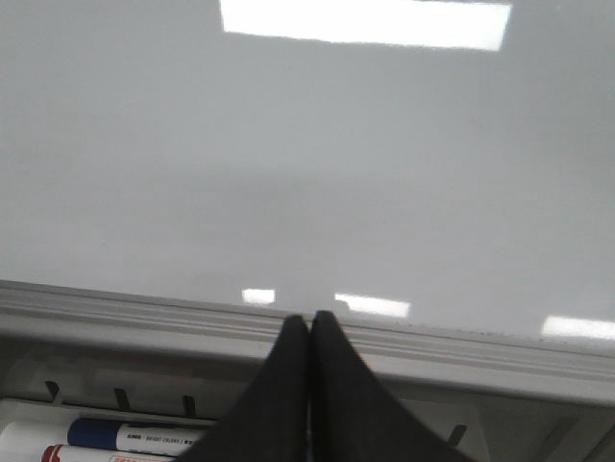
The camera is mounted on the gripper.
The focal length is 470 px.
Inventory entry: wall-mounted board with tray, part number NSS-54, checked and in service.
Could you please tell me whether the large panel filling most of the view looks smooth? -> Yes, the large panel looks smooth.
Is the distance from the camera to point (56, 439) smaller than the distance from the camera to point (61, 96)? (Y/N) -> N.
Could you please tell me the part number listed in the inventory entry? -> Part number NSS-54
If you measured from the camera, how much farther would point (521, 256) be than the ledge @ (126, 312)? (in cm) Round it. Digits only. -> 3
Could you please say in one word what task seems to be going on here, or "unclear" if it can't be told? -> Unclear
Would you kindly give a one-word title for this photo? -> Whiteboard
